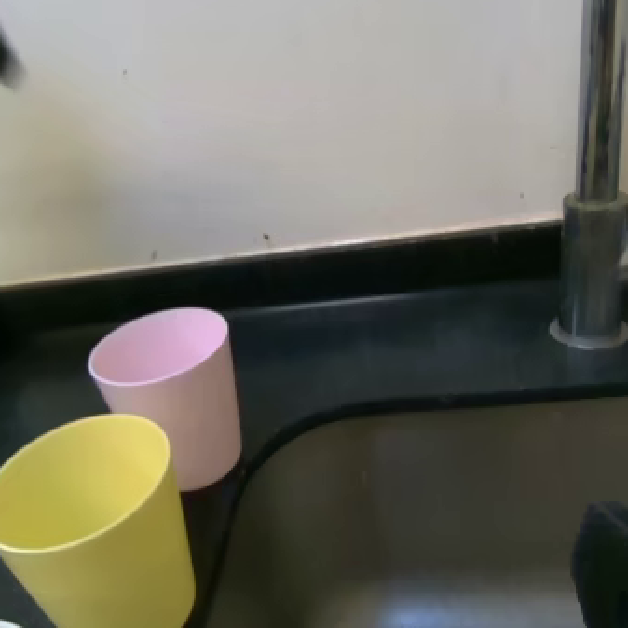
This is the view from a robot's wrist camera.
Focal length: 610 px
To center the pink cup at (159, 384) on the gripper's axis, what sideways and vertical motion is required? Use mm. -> Left 63 mm, then down 101 mm
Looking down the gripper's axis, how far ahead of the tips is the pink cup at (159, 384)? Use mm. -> 177 mm
